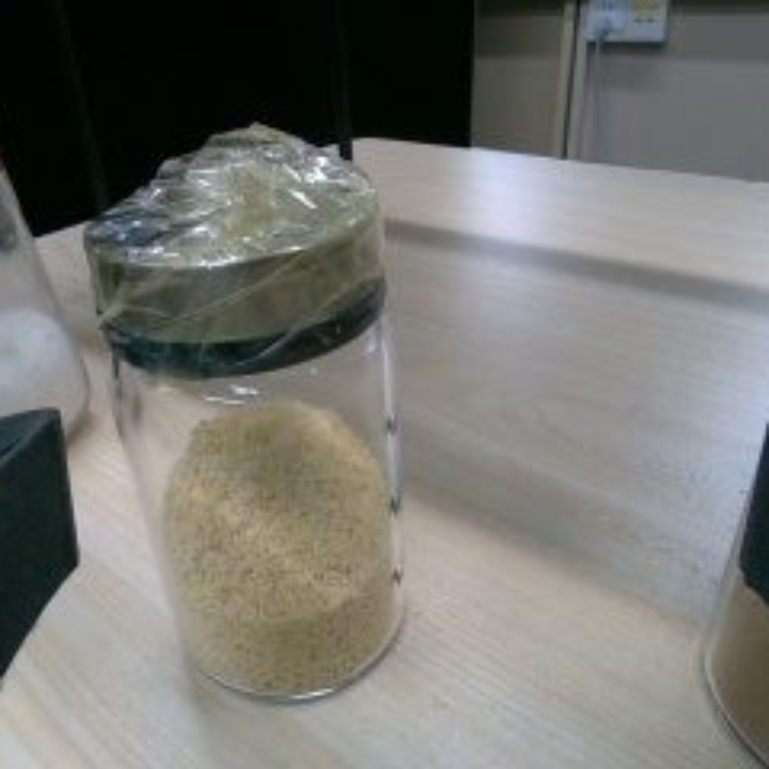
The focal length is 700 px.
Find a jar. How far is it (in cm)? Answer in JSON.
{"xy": [232, 251], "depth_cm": 11.0}
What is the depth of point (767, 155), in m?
1.46
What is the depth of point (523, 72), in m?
1.71
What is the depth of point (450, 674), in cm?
16.7
